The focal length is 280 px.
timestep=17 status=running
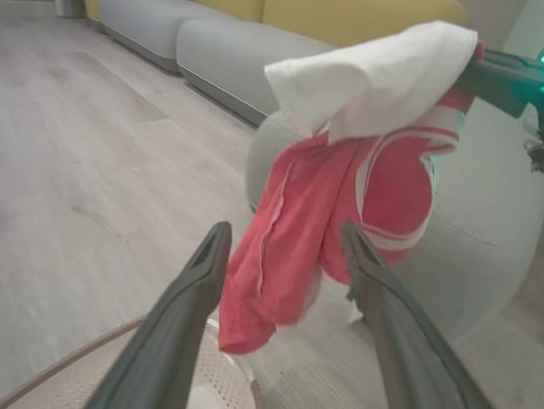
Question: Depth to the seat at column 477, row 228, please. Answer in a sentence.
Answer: Seen from the camera, the seat at column 477, row 228 lies at a depth of 38.8 cm.

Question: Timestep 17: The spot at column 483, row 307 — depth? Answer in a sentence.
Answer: From where the picture was taken, the spot at column 483, row 307 is about 40.9 cm away.

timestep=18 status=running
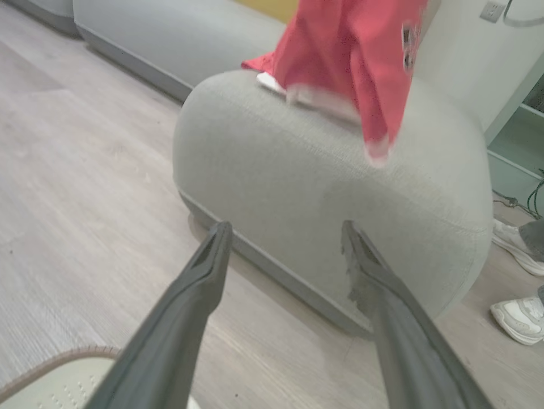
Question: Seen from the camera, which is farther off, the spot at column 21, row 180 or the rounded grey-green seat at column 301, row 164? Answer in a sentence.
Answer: Between the spot at column 21, row 180 and the rounded grey-green seat at column 301, row 164, the greater distance from the camera belongs to the spot at column 21, row 180.

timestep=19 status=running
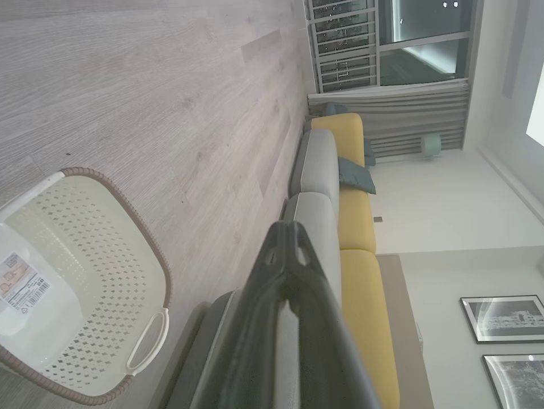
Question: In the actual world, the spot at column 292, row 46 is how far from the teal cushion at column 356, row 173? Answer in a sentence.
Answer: Taking depth into account, the spot at column 292, row 46 and the teal cushion at column 356, row 173 are 165.2 cm apart.

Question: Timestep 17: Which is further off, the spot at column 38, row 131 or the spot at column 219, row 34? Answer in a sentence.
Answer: Between the spot at column 219, row 34 and the spot at column 38, row 131, the one that lies farther from the camera is the spot at column 219, row 34.

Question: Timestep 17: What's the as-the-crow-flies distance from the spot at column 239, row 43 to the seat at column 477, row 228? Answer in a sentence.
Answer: The seat at column 477, row 228 lies at a distance from the spot at column 239, row 43 of about 126.4 cm.

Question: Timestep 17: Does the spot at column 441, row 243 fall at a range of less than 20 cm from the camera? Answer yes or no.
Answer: No.

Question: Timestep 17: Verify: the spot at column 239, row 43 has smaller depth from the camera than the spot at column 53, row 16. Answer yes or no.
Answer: Yes.

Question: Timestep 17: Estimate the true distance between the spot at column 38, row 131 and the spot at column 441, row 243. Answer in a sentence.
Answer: The real-world distance between the spot at column 38, row 131 and the spot at column 441, row 243 is approximately 137.9 cm.

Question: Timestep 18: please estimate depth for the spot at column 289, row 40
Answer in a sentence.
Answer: From the lens, the spot at column 289, row 40 is about 42.2 cm away.

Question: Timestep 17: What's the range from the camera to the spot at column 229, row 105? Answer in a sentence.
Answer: In camera coordinates, the spot at column 229, row 105 has a depth of 143.3 cm.

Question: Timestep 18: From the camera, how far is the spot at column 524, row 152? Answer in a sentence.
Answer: From the lens, the spot at column 524, row 152 is about 147.9 cm away.

